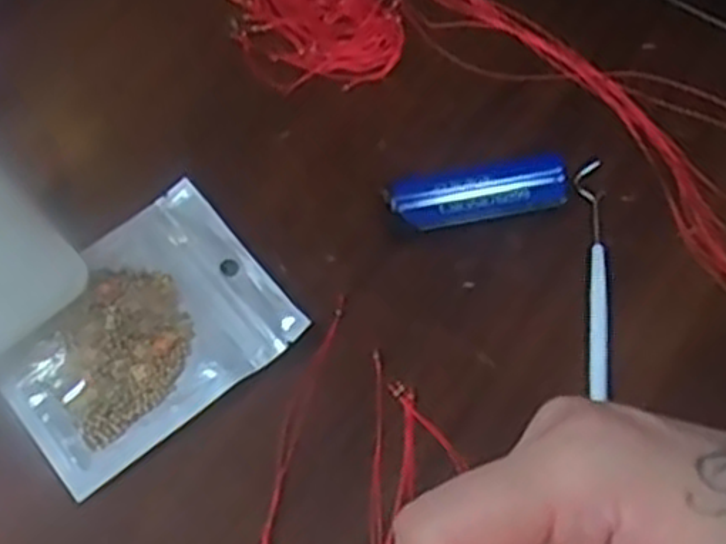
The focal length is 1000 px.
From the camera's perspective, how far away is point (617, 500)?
22.3cm

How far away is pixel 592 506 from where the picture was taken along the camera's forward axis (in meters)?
0.224

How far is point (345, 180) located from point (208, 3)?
111 millimetres

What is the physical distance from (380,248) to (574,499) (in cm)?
19.1

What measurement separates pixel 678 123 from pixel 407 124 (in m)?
0.115

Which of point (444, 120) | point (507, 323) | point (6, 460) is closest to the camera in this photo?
point (6, 460)

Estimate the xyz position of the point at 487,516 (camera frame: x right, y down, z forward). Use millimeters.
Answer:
(28, 55, 225)

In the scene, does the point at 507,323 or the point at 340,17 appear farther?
the point at 340,17

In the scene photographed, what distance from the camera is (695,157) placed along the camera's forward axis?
42.8 cm

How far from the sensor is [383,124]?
429 millimetres

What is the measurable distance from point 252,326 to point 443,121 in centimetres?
12.6

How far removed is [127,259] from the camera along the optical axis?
1.285 ft

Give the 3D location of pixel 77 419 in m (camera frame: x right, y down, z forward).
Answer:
(-0.105, 0.054, 0.361)

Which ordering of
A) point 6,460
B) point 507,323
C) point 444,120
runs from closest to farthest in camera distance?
1. point 6,460
2. point 507,323
3. point 444,120

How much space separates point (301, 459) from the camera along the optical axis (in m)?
0.359

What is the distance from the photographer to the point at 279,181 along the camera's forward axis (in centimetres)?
41.2

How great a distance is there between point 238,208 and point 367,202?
2.07 inches

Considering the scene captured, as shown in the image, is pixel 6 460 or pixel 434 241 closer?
pixel 6 460

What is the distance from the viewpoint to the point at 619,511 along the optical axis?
224 millimetres

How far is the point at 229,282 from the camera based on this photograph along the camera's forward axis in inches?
15.43

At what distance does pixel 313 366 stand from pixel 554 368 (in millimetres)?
93

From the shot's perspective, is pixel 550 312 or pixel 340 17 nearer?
pixel 550 312

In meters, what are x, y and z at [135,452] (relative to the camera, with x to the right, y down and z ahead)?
(-0.083, 0.066, 0.360)
